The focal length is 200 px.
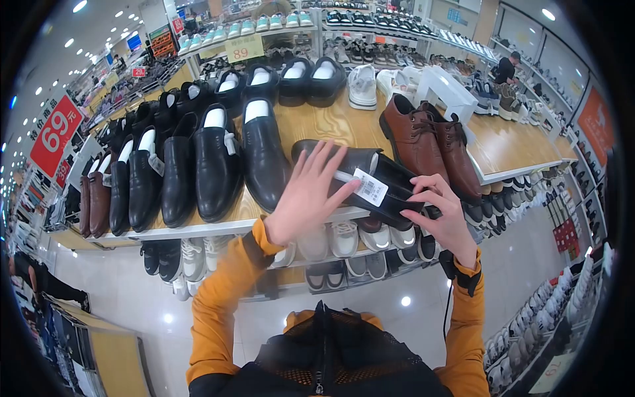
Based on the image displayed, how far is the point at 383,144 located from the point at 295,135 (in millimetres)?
214

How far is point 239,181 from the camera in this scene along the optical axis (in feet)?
1.301

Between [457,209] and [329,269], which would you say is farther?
[329,269]

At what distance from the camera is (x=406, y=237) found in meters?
0.657

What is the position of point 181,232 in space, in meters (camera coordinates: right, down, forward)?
(-0.258, 0.072, 0.345)

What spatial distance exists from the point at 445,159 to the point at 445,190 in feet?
0.512

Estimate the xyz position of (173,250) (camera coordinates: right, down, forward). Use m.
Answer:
(-0.522, 0.205, 0.625)

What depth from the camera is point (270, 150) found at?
374 millimetres

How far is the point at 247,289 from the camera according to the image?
0.294m

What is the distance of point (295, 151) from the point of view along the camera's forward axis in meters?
0.405

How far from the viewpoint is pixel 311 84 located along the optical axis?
1.598ft

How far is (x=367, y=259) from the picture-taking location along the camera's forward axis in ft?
3.015

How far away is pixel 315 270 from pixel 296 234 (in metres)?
0.763

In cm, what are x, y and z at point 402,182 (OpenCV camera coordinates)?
(16.5, -2.4, 33.8)

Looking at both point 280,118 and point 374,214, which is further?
point 280,118

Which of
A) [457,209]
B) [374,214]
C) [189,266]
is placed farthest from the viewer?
[189,266]

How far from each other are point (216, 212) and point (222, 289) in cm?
14.7

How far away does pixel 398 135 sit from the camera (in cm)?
41.2

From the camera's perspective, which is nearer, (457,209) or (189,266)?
(457,209)

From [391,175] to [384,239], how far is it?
1.203ft

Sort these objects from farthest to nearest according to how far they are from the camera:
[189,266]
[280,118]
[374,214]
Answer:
1. [189,266]
2. [280,118]
3. [374,214]

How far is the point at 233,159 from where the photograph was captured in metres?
0.400

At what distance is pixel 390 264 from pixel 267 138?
1.080 meters
